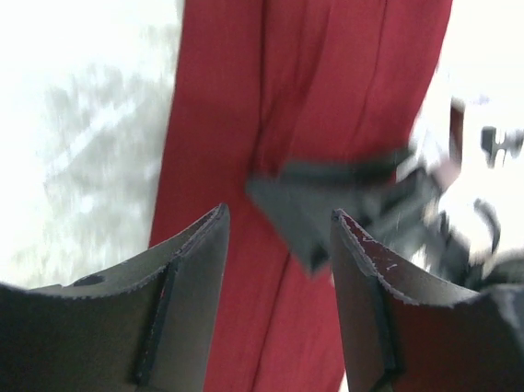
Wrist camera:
hmm, the maroon cloth at (309, 47)... left of my hand or right?
=> Right, that's it.
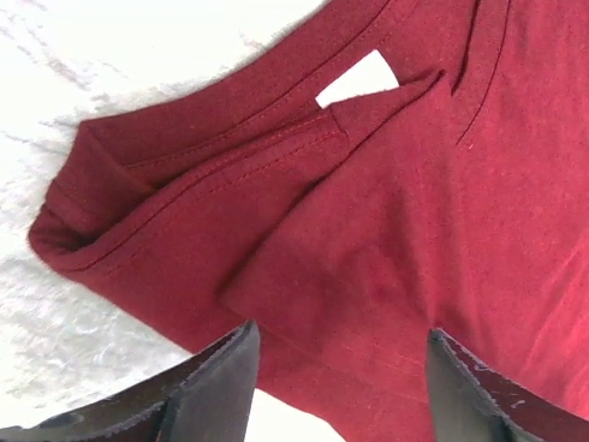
hmm, the t-shirt at (512, 199)... left of my hand or right?
=> Right, that's it.
